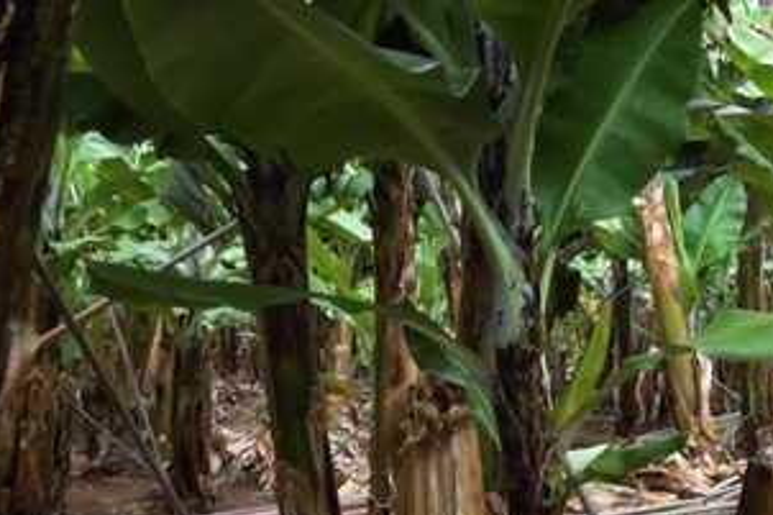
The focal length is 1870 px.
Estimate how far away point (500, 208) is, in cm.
447.8
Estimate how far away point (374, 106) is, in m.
4.076
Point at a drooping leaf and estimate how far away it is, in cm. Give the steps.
Pixel: (262, 298)
Endpoints: (88, 267), (482, 370)
Apparent size = √((482 - 88)² + (370 - 267)²) = 407 px
Actual size ≈ 95.0 cm
Distance from the camera = focal length · actual size / apparent size = 1870 · 95.0 / 407 = 436.5 cm
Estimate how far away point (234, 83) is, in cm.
398.3
